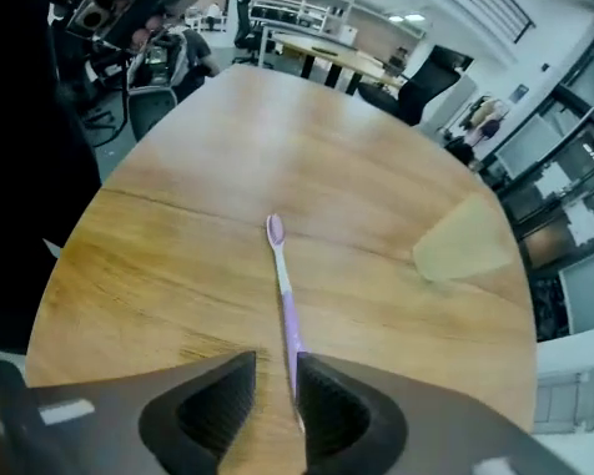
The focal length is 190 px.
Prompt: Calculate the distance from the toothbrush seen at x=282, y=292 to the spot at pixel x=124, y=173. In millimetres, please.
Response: I'd say 186 millimetres.

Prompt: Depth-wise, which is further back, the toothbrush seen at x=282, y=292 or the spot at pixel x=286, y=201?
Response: The spot at pixel x=286, y=201, by depth.

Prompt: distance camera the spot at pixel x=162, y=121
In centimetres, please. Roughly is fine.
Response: I'd say 19 centimetres.

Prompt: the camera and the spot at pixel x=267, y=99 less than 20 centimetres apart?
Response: no

